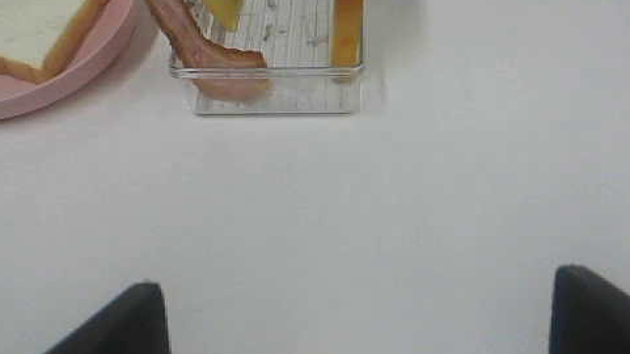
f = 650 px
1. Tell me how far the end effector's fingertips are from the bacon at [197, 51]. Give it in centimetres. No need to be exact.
Approximately 36 cm.
